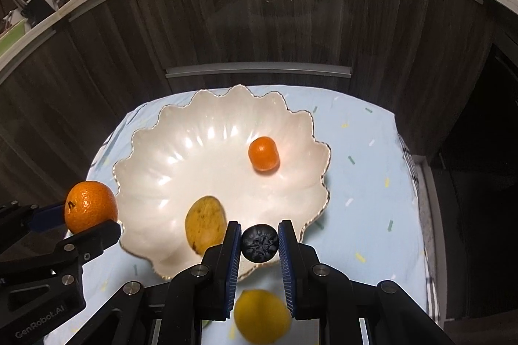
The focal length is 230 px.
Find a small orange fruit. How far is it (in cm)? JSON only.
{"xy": [262, 151], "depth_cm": 29.1}
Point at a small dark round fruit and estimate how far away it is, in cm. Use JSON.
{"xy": [258, 239], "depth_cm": 10.9}
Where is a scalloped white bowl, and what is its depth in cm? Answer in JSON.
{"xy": [193, 154], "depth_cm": 34.9}
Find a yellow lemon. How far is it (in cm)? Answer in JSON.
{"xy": [260, 315], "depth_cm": 17.6}
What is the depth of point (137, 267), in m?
0.258
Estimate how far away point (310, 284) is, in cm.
7.0
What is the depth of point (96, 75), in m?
0.690
